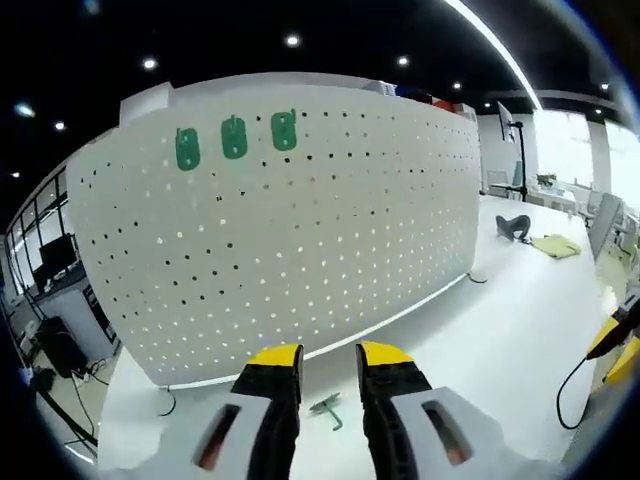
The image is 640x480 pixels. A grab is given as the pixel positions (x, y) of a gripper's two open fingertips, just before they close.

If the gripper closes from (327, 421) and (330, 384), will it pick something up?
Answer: Yes

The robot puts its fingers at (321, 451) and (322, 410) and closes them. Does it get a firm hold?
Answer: No

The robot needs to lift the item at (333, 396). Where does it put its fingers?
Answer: [[318, 392], [336, 418]]

